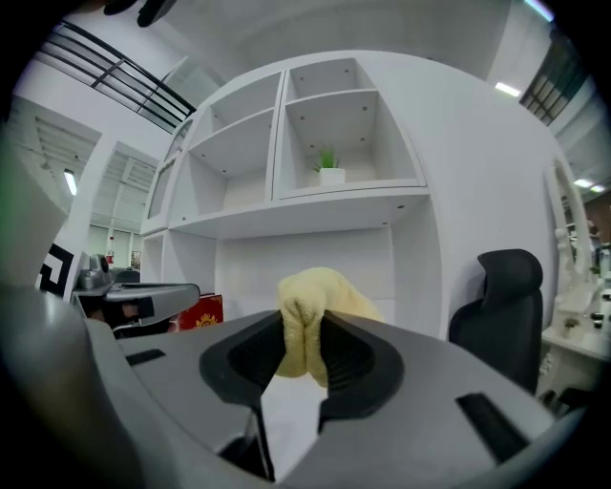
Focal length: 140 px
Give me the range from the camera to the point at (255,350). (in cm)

6.3 cm.

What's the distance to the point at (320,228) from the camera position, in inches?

17.4 in.

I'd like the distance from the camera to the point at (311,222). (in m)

0.370 m.

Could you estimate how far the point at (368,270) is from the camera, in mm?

434 mm.

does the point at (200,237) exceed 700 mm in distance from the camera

No.

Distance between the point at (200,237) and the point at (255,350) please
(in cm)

58.3 cm.

